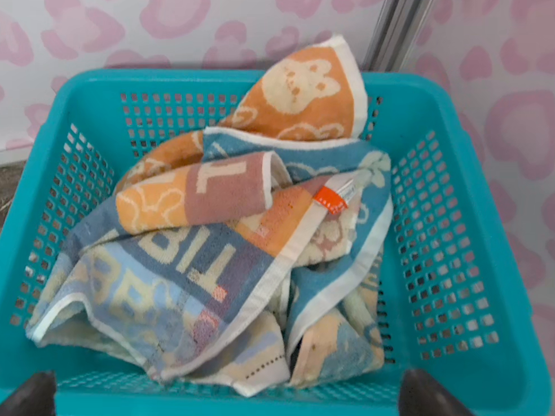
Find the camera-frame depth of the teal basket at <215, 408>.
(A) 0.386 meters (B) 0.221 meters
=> (B) 0.221 meters
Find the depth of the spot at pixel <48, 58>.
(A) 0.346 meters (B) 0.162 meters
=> (A) 0.346 meters
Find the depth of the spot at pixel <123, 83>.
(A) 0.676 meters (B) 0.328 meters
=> (B) 0.328 meters
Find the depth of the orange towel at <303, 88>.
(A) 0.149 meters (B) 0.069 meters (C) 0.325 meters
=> (C) 0.325 meters
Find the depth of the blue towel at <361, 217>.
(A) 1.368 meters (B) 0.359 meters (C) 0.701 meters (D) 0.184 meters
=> (B) 0.359 meters
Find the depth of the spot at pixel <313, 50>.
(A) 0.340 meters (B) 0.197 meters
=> (A) 0.340 meters
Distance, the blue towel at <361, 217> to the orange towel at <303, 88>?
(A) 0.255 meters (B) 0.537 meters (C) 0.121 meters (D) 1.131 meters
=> (C) 0.121 meters
